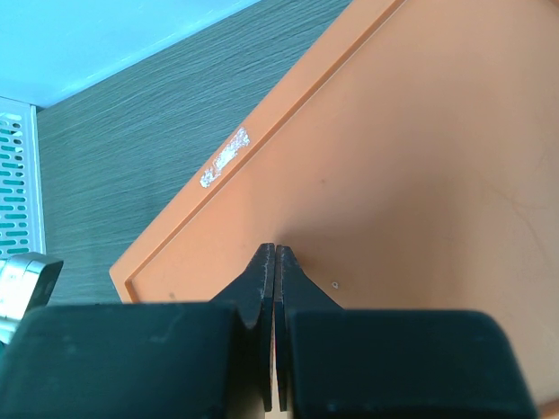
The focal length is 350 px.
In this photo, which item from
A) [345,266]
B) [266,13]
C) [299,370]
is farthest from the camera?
[266,13]

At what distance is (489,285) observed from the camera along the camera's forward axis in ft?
0.419

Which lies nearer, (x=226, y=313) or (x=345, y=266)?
(x=226, y=313)

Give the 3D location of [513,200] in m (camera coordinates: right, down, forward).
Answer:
(0.084, -0.003, 0.124)

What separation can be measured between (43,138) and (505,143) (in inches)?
21.11

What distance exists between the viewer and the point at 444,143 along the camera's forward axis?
13.5 cm

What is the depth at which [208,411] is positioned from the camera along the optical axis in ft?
0.102

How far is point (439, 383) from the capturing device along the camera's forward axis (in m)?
0.031

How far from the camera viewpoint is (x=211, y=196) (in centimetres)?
19.0

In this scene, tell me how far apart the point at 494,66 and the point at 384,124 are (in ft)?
0.144

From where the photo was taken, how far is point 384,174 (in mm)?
146

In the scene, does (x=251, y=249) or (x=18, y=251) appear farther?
(x=18, y=251)

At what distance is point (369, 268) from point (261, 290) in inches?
2.78

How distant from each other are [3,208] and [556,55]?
585 mm

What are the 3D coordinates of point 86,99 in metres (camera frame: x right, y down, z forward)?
(-0.231, -0.132, 0.421)

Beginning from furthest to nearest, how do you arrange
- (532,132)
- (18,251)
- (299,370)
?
1. (18,251)
2. (532,132)
3. (299,370)

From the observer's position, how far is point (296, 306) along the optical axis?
8.2cm

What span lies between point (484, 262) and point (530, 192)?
0.029 metres

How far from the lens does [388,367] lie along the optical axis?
0.032m

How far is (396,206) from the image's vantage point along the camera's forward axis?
143mm

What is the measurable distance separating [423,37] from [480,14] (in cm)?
2.0

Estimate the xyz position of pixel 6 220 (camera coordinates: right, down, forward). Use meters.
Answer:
(-0.365, 0.015, 0.471)

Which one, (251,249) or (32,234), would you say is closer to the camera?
(251,249)
